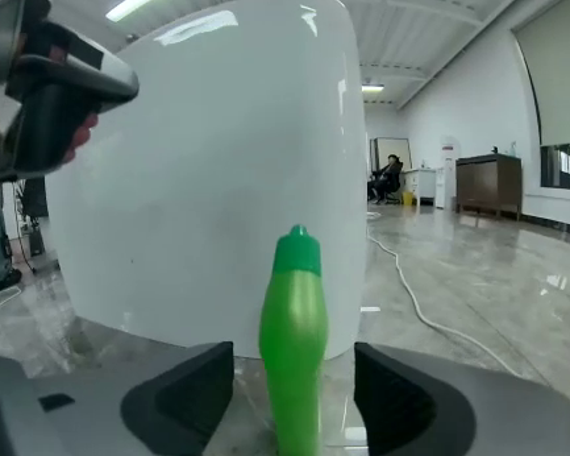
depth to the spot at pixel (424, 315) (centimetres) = 34.9
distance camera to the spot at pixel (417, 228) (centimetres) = 136.0
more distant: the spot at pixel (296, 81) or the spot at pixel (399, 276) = spot at pixel (399, 276)
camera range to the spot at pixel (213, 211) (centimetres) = 28.7
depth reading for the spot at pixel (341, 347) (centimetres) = 29.6
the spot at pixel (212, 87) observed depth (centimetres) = 26.0
